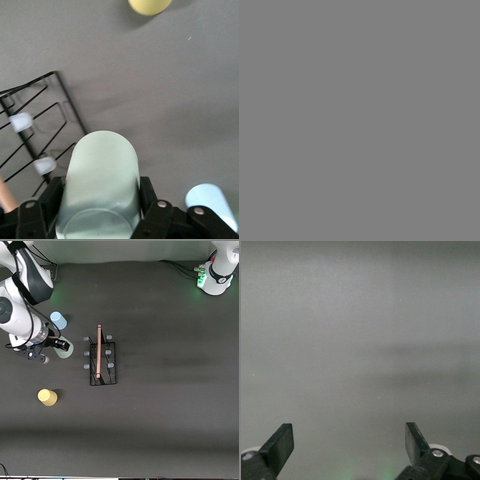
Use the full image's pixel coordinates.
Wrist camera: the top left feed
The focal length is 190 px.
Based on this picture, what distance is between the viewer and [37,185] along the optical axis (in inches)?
17.05

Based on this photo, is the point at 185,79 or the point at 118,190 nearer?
the point at 118,190

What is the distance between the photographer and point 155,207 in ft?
0.366

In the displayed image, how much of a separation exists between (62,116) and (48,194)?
0.876ft

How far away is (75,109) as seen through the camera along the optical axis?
375 mm

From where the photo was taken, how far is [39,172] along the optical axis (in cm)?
24.4

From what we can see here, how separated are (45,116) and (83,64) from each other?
0.131 metres

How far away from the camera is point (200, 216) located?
10.2cm

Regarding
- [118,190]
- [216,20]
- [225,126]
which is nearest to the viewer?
[118,190]

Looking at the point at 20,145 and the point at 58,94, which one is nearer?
the point at 58,94

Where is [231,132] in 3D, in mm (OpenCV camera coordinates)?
(215, 25, 379)

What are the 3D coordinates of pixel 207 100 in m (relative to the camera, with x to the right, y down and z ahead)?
(0.161, -0.034, 0.362)

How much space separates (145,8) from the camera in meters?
0.303

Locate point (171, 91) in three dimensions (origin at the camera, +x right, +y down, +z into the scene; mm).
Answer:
(94, -52, 358)

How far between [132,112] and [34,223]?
29.7cm

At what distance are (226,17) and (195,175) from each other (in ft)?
0.974

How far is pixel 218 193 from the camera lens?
0.400 m

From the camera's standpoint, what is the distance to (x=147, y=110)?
1.218ft

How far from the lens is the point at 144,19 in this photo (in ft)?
1.061

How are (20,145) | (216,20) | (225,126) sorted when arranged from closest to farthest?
(216,20) < (225,126) < (20,145)

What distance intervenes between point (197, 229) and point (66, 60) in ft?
1.074

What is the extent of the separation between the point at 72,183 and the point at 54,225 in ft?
0.182
